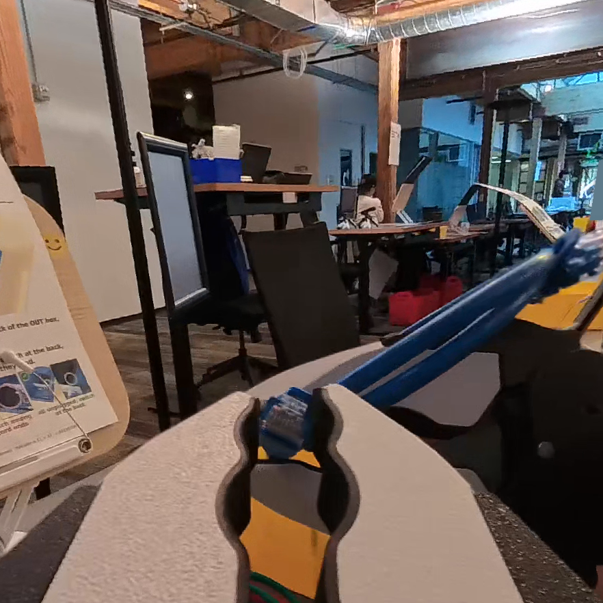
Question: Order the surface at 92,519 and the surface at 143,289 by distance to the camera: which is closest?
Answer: The surface at 92,519

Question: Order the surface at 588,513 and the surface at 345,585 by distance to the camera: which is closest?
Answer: The surface at 345,585

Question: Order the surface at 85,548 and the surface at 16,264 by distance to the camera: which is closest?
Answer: The surface at 85,548

